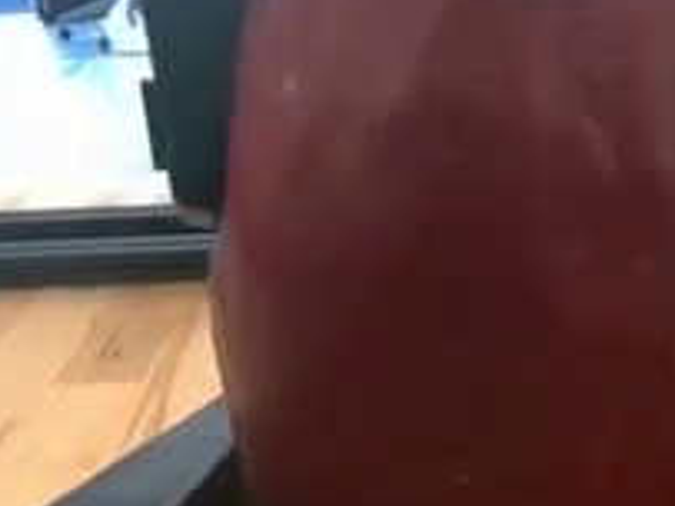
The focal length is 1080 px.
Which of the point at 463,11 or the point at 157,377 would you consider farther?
the point at 157,377

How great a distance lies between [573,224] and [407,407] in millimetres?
17

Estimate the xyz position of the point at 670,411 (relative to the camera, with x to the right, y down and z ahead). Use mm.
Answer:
(23, 11, 72)

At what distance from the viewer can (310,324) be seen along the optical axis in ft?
0.248

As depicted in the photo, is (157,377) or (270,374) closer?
(270,374)

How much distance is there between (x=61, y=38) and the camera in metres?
3.883

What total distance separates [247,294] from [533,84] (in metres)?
0.026

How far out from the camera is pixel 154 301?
600 millimetres

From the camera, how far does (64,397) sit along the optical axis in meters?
0.513

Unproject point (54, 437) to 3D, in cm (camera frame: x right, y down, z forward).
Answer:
(-12.0, 8.0, 47.9)

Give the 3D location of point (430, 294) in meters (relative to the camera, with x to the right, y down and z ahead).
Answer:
(0.006, 0.003, 0.072)

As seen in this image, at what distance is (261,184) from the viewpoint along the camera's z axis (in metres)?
0.076

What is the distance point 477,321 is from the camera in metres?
0.072

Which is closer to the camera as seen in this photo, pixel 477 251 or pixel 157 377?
pixel 477 251

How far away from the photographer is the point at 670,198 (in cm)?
6.8

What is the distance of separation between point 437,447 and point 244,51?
32mm

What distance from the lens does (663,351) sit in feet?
0.232

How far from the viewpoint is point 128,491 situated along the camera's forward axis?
0.080 metres
